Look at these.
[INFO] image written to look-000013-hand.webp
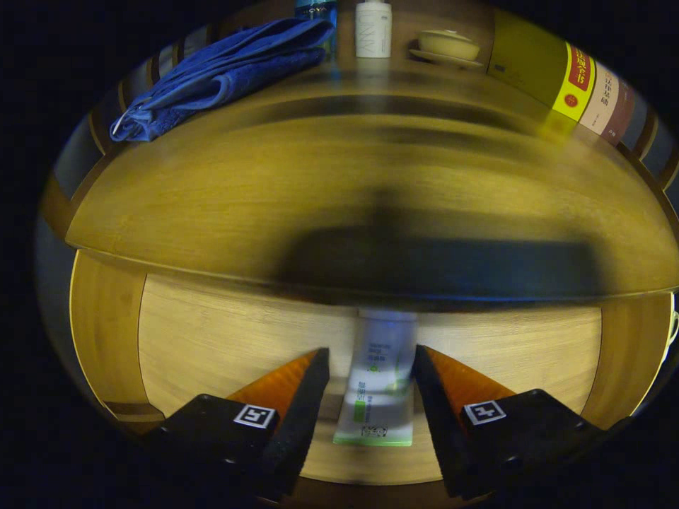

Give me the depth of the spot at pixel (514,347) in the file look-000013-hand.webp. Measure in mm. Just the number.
114

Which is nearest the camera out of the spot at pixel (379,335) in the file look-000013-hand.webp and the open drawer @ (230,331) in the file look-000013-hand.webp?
spot at pixel (379,335) in the file look-000013-hand.webp

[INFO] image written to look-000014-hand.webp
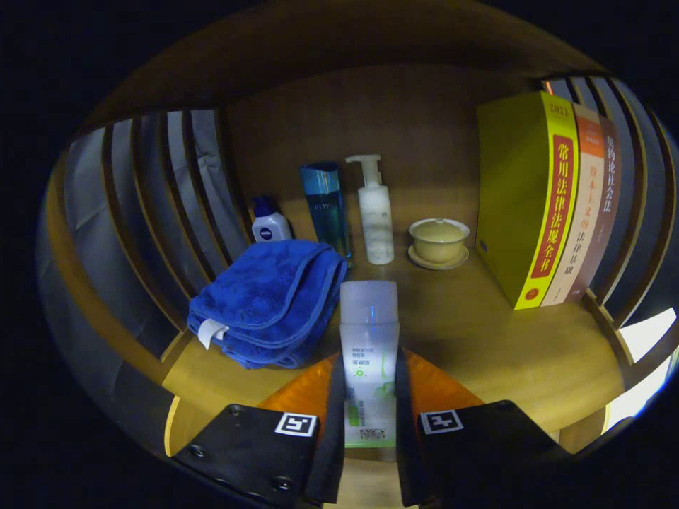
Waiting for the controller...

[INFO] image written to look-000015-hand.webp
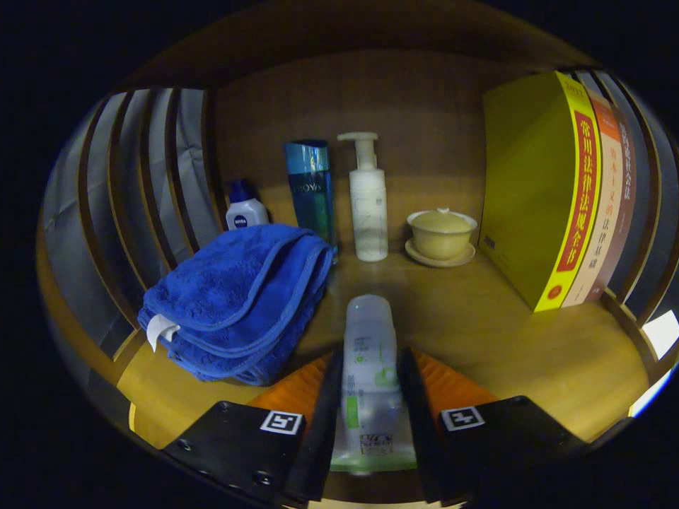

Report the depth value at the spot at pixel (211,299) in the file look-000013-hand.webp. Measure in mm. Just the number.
153

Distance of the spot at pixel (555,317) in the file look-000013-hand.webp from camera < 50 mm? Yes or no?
No

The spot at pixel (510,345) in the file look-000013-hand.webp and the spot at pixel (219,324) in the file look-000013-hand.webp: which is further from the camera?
spot at pixel (219,324) in the file look-000013-hand.webp

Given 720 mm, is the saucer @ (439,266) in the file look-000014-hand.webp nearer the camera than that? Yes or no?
Yes

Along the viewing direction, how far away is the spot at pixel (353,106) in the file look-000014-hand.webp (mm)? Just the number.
268

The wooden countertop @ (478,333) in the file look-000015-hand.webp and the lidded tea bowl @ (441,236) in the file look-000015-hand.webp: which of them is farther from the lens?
lidded tea bowl

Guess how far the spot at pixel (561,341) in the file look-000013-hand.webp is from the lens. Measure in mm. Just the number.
104

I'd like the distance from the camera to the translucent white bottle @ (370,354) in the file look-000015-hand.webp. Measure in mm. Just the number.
125

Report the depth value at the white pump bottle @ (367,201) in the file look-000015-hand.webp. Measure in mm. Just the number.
266

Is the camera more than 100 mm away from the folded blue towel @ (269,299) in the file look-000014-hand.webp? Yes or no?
Yes

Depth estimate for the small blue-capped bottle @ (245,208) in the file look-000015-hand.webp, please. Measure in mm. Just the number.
302

